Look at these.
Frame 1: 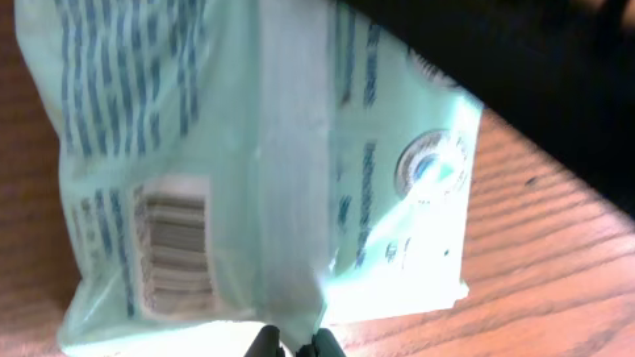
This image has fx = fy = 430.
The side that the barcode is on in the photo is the left.
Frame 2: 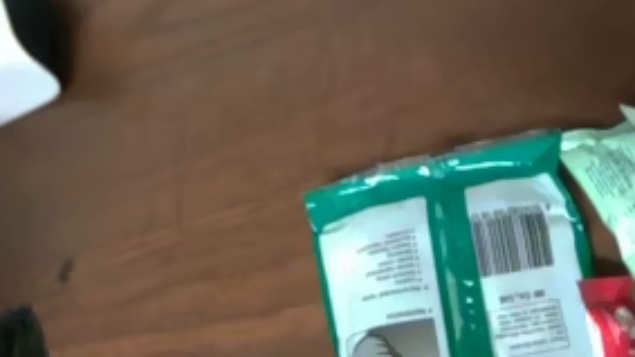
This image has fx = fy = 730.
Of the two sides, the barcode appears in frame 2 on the right.
